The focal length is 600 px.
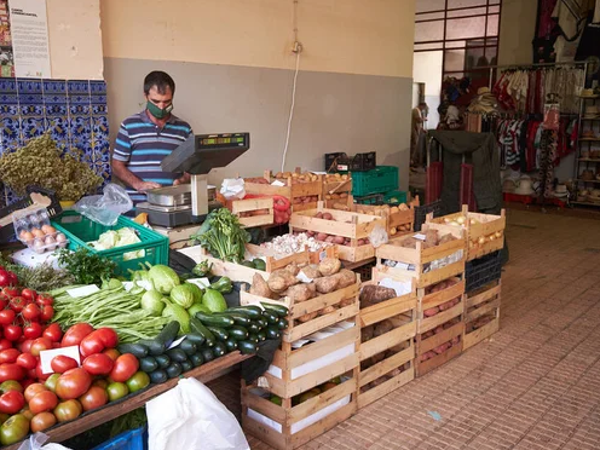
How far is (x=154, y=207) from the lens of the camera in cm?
385

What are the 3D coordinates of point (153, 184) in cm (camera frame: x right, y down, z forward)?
(-108, -30, 438)

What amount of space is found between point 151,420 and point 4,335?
2.36ft

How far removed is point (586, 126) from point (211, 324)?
31.8ft

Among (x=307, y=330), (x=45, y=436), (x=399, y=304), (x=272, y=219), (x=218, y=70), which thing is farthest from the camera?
(x=218, y=70)

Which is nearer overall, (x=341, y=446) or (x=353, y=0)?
(x=341, y=446)

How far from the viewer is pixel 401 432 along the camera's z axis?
328 cm

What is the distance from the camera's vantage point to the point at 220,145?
11.9ft

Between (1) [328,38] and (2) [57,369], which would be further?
(1) [328,38]

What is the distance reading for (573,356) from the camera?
14.2 feet

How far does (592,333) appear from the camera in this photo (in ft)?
15.6

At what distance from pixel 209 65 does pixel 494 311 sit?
10.3 feet

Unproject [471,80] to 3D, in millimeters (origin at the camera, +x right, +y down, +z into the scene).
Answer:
(3503, -2961, 12457)

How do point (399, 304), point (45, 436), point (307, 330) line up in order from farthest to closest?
point (399, 304)
point (307, 330)
point (45, 436)

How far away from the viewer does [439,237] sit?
4.28 m

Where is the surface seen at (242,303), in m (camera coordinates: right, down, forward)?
(-0.30, 0.40, 3.09)

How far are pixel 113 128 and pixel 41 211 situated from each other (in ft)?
4.40

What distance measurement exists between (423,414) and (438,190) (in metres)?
3.71

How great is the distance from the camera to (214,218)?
12.2 ft

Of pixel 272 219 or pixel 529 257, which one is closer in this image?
pixel 272 219

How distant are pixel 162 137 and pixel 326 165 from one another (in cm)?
242

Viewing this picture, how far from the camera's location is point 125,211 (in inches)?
154

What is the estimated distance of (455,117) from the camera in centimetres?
1211
